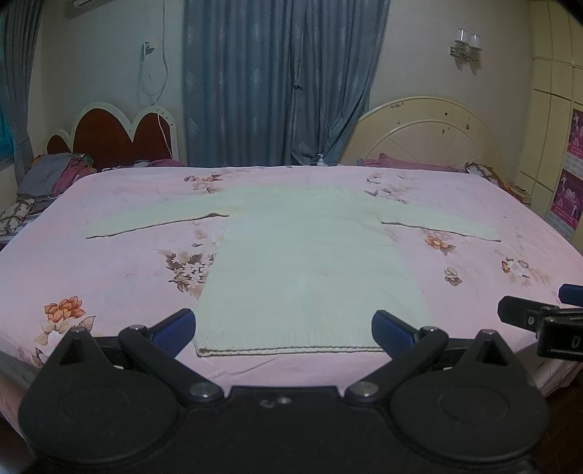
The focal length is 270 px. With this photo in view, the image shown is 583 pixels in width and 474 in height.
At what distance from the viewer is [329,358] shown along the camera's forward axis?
0.32m

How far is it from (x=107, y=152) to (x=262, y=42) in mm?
1448

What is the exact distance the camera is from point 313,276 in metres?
0.46

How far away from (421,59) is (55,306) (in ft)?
8.05

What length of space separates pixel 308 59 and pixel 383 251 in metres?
1.66

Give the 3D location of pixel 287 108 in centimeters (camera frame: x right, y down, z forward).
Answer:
(1.4, -98.0, 172.6)

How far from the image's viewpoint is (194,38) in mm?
1392

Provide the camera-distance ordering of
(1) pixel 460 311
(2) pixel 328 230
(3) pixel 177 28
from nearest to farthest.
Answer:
(1) pixel 460 311
(2) pixel 328 230
(3) pixel 177 28

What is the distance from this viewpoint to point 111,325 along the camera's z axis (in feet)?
1.09

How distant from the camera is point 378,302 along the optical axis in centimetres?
40.2

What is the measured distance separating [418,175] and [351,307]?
31.46 inches

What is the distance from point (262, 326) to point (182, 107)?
6.225 ft

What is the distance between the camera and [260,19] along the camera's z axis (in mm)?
1346

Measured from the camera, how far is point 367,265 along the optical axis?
0.48 meters

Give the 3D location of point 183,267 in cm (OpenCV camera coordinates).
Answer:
(-18.4, 3.6, 46.1)

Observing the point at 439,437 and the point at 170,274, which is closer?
the point at 439,437

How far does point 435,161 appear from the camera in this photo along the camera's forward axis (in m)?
1.97

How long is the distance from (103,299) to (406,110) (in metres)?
2.18

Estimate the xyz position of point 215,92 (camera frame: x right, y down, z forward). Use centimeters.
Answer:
(-48.9, -108.2, 162.1)

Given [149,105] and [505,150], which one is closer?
[149,105]

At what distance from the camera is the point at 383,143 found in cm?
189.6

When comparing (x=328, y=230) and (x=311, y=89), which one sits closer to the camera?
(x=328, y=230)

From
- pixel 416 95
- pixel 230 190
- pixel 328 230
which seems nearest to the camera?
pixel 328 230
